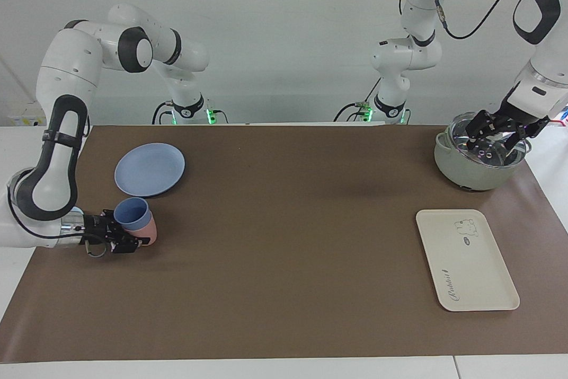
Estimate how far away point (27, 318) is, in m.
0.824
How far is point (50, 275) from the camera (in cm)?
89.0
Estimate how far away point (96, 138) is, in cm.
118.7
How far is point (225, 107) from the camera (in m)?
1.958
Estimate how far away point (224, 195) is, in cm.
105.8
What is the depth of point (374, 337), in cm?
81.5
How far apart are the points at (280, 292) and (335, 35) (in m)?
1.298
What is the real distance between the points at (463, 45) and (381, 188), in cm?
112.8
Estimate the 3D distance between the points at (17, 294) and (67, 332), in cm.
18.8
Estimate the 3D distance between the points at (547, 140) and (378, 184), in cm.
71.7
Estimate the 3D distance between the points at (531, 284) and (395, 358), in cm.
45.4
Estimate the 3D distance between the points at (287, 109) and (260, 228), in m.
1.166
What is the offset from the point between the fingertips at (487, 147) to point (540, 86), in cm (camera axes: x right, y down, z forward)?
-2.6, -7.8, -19.2
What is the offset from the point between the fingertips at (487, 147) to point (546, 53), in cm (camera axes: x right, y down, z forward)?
-2.7, -12.7, -20.6
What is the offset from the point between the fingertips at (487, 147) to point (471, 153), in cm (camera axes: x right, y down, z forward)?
10.7, -1.2, 25.9
